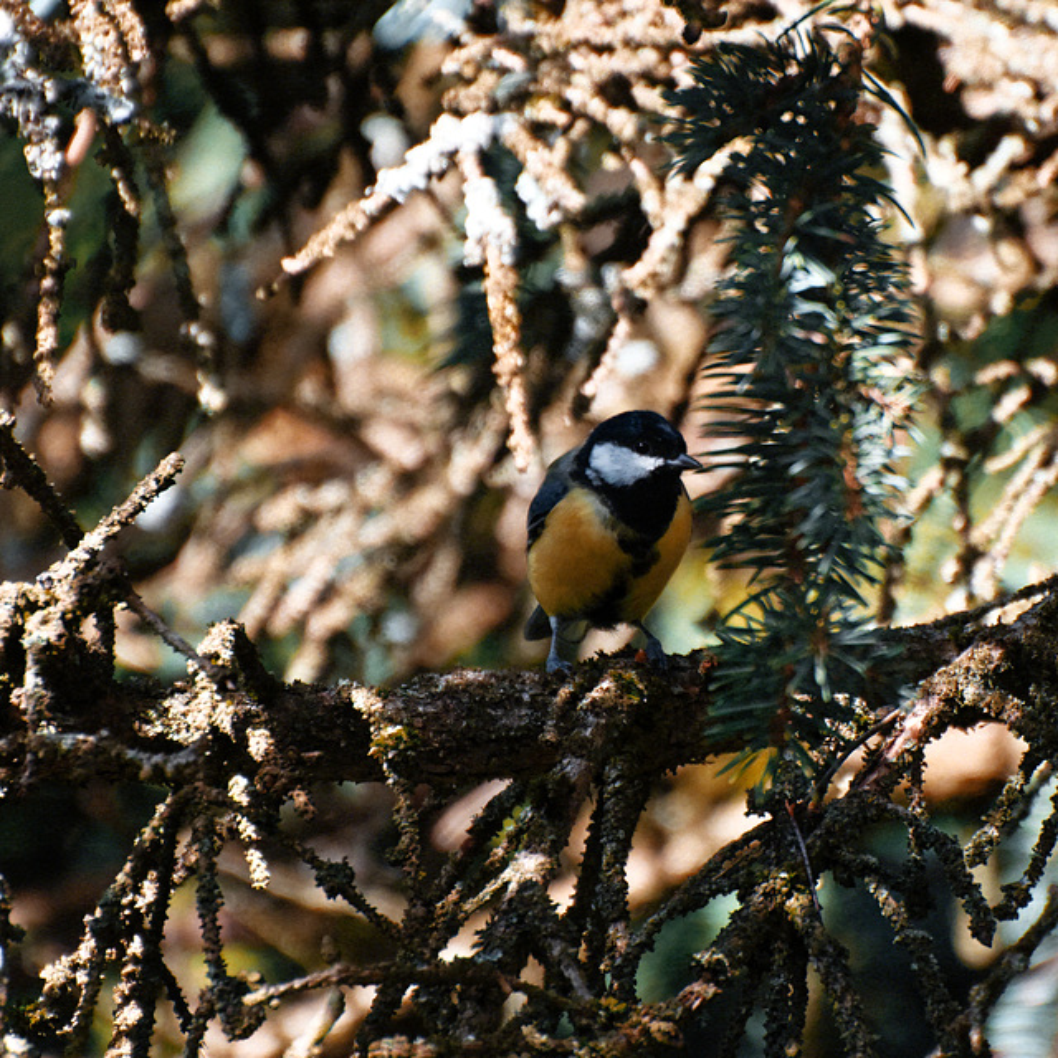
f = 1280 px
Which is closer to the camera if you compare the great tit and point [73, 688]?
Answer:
The nearer one is point [73, 688].
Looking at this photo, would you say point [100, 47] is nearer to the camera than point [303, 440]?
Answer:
Yes
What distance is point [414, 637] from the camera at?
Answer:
It's 488 millimeters away.
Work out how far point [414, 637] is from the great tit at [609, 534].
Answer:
Just about 90 millimeters.
